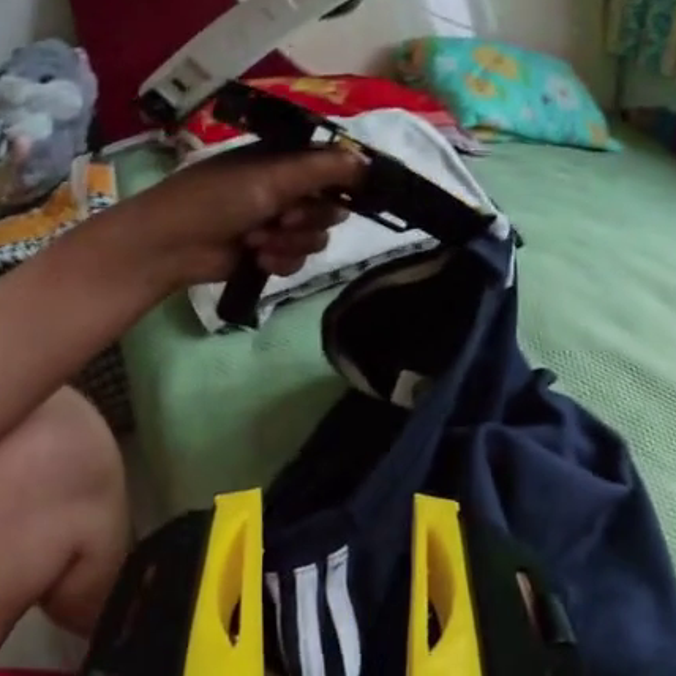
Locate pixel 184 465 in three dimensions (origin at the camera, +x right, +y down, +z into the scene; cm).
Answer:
(-12.5, 9.5, 33.2)

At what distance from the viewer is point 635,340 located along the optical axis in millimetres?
408

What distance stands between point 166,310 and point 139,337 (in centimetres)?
4.2

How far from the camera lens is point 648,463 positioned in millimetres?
289

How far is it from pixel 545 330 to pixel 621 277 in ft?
0.644

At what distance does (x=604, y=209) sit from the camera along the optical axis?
695 millimetres

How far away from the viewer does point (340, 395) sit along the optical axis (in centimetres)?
36.0

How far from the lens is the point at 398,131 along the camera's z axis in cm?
56.7

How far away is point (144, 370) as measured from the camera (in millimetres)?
446

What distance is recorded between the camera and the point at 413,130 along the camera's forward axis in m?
0.570

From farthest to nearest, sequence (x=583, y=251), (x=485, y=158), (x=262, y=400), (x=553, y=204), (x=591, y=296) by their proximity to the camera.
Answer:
1. (x=485, y=158)
2. (x=553, y=204)
3. (x=583, y=251)
4. (x=591, y=296)
5. (x=262, y=400)

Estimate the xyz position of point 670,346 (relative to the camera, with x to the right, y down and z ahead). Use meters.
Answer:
(0.350, -0.021, 0.405)

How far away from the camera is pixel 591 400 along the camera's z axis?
344mm

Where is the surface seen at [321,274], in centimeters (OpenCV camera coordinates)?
(-1.6, -6.4, 45.3)

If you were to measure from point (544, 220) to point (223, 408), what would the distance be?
52.4 centimetres

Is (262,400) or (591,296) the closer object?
(262,400)

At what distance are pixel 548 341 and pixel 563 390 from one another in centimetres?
6.3

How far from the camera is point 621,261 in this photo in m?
0.544

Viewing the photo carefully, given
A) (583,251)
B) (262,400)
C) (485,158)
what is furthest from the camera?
(485,158)

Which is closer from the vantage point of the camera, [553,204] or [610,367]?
[610,367]

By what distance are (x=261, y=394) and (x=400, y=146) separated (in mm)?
368

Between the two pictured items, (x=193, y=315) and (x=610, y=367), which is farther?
(x=193, y=315)

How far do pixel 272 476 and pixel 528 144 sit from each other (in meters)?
0.982
